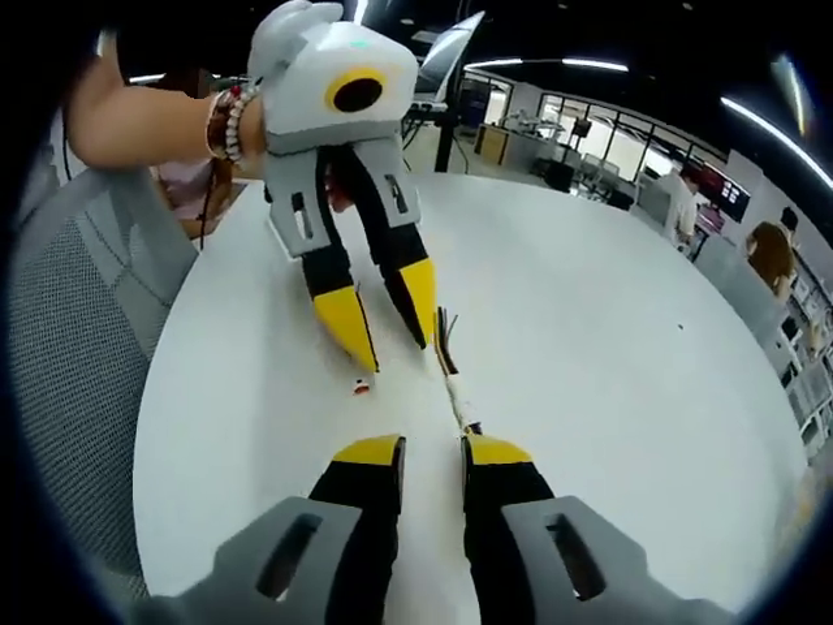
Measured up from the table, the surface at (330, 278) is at 0.064 m.
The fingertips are 0.021 m off the table.
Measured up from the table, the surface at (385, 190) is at 0.095 m.
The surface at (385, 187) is 0.096 m above the table.
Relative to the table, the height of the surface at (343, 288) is 0.060 m.
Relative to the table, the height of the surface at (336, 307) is 0.053 m.
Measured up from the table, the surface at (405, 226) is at 0.078 m.
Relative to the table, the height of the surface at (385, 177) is 0.101 m.
